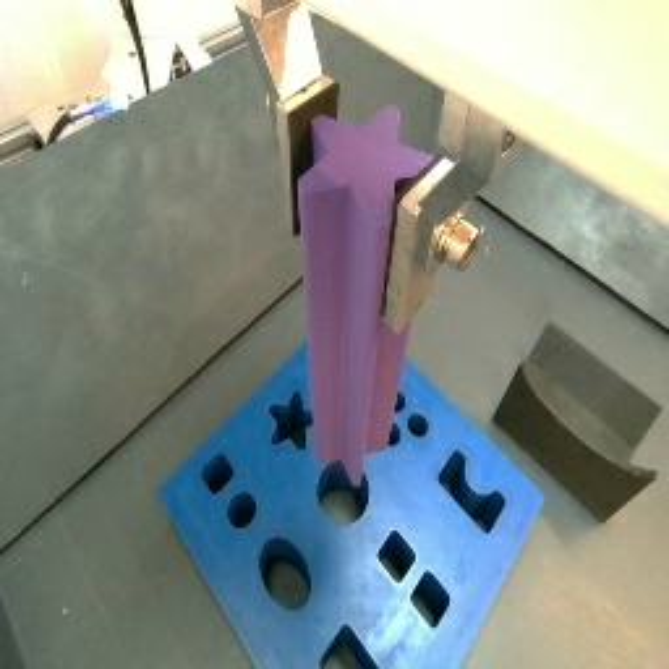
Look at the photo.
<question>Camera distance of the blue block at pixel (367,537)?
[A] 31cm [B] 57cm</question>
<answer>A</answer>
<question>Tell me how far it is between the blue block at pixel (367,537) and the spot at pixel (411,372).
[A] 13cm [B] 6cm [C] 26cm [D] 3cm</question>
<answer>A</answer>
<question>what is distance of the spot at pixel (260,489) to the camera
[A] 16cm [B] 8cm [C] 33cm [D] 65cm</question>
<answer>C</answer>
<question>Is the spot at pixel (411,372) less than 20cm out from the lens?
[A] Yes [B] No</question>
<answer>B</answer>
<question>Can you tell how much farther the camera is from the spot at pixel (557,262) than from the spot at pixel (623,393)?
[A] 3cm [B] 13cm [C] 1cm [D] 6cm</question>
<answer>B</answer>
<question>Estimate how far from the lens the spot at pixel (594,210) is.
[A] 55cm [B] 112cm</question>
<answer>A</answer>
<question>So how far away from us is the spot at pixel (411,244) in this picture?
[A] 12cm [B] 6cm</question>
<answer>A</answer>
